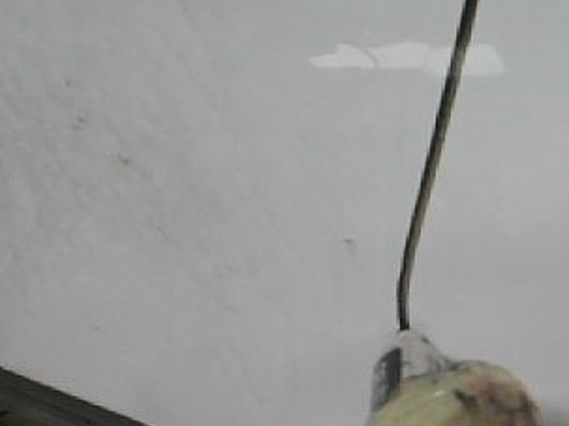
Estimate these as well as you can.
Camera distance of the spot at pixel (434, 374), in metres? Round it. 0.13 metres.
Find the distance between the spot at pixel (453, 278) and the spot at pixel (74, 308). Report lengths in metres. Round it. 0.14 metres.
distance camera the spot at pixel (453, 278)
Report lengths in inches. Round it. 8 inches.
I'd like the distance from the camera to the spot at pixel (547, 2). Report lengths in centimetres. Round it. 17 centimetres.
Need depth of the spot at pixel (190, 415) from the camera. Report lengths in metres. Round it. 0.26 metres.
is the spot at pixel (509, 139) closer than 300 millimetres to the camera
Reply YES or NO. YES.
